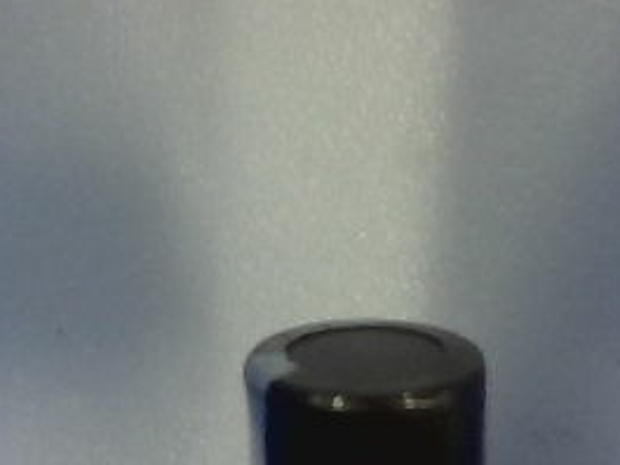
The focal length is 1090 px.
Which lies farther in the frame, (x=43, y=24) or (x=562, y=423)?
(x=562, y=423)

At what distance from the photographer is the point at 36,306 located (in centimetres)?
20.1

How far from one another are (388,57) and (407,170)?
22 mm

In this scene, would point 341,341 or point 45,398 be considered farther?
point 45,398

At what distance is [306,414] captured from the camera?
0.134 m

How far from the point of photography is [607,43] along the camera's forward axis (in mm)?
198

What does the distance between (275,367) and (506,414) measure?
93 millimetres

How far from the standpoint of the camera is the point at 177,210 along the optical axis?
19.8 cm

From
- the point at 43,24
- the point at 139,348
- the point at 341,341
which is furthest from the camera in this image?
the point at 139,348

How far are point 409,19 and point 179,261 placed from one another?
6.1 cm

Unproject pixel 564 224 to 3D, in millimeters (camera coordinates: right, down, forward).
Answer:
(49, -2, 210)

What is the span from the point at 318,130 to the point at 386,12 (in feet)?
0.079

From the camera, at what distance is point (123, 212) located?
7.76 inches

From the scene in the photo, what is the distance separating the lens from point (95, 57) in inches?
7.32

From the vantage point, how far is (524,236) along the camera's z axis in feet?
0.688

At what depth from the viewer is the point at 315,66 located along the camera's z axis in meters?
0.192

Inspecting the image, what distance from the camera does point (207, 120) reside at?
19.3cm

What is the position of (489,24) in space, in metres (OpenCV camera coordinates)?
(0.032, -0.037, 0.194)

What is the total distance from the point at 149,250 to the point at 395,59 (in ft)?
0.187

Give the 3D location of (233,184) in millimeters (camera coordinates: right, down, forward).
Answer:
(-14, -9, 198)

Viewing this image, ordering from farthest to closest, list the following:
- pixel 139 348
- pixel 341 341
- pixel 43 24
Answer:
pixel 139 348, pixel 43 24, pixel 341 341
